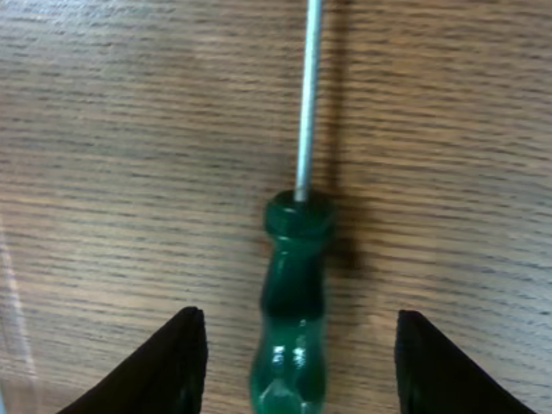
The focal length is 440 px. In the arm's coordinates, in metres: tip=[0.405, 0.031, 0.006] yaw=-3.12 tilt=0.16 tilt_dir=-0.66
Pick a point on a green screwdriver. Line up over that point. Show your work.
Green screwdriver: pixel (288, 367)
Where the gripper would land: (302, 320)
Gap right in the image ≈ -0.002 m
Gap up in the image ≈ -0.012 m
Image right, in the arm's axes = (cos(yaw), sin(yaw)) = (cos(-3.12), sin(-3.12)) = (-1.000, -0.022)
Image up, in the arm's axes = (-sin(yaw), cos(yaw)) = (0.022, -1.000)
Move = gap right × image right + gap up × image up = -0.002 × (-1.000, -0.022) + (-0.012) × (0.022, -1.000) = (0.002, 0.012) m
Target = tip + move = (0.405, 0.031) + (0.002, 0.012) = (0.407, 0.043) m
Length of the move = √(0.002² + 0.012²) = 0.012 m
Lined up to begin with (within 0.02 m)? 0.012 < 0.02, so yes
